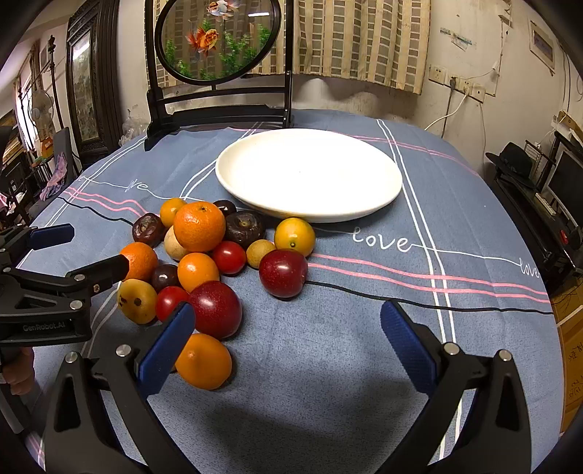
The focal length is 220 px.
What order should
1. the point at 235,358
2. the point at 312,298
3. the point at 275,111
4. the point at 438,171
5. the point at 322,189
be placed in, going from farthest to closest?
1. the point at 275,111
2. the point at 438,171
3. the point at 322,189
4. the point at 312,298
5. the point at 235,358

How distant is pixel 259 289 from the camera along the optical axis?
0.184 metres

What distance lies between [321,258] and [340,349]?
0.292 ft

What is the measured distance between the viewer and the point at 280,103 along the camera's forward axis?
976mm

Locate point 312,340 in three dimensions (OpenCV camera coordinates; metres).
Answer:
(0.017, 0.075, 0.153)

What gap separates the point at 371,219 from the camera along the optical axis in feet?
0.809

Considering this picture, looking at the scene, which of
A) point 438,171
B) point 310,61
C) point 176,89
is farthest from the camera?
point 176,89

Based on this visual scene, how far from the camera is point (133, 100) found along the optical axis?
1.018 metres

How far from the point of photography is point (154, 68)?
0.350m

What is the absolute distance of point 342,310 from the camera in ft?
0.550

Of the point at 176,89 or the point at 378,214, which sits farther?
the point at 176,89

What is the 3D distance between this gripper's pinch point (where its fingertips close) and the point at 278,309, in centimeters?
4.7

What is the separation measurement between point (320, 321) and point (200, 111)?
0.515m

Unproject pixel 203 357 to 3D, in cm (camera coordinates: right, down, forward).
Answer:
(-5.2, 7.2, 11.5)

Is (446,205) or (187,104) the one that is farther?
(187,104)

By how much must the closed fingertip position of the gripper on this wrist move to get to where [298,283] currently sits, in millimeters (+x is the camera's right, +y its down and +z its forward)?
(6, -2, 36)

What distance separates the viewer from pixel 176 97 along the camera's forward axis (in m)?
0.412

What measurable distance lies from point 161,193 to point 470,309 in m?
0.405

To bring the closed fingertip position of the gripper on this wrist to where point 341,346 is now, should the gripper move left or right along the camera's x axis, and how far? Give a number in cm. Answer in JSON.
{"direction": "right", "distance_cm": 3.7}

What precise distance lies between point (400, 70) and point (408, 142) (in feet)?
1.910

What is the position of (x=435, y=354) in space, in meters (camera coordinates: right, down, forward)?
(0.053, 0.041, 0.059)

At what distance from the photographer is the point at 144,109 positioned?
3.478 feet

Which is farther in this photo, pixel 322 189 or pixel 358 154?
pixel 358 154

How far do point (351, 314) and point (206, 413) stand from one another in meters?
0.132

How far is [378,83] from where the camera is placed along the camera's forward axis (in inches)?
26.92

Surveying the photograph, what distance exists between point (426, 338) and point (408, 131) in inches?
21.85

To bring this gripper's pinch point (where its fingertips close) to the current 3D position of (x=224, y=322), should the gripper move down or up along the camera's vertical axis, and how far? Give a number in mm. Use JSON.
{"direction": "down", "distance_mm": 19}
